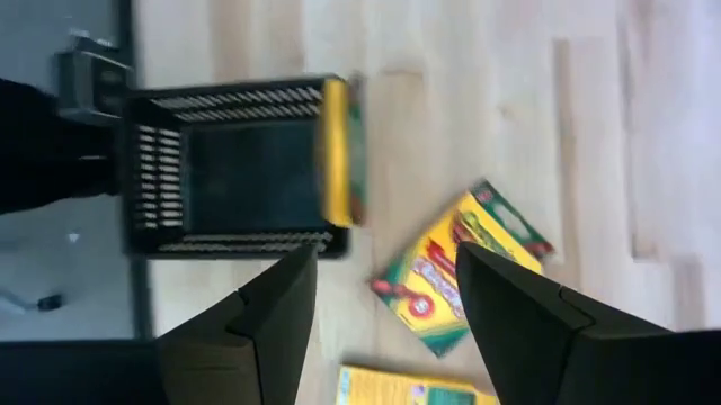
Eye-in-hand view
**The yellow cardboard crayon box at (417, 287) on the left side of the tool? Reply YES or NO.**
NO

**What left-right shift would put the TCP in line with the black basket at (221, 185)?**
left by 12.1 cm

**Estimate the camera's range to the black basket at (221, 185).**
29.1 cm

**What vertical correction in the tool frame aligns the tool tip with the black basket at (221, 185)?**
down by 3.3 cm

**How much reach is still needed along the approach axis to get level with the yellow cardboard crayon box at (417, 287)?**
12.8 cm

